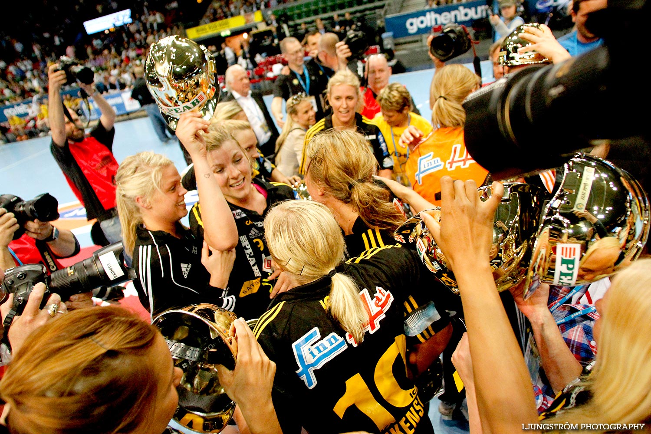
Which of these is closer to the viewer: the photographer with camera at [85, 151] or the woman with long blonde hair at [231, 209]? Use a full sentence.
Checking the photographer with camera at [85, 151] against the woman with long blonde hair at [231, 209], the one with less depth is the woman with long blonde hair.
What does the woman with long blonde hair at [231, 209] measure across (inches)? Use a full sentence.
The woman with long blonde hair at [231, 209] measures 15.0 inches across.
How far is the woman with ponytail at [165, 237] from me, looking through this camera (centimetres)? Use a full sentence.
Along the camera's viewing axis, the woman with ponytail at [165, 237] is 156.4 centimetres out.
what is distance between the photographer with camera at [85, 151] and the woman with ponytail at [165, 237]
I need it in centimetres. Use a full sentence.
The straight-line distance between the photographer with camera at [85, 151] and the woman with ponytail at [165, 237] is 152.5 centimetres.
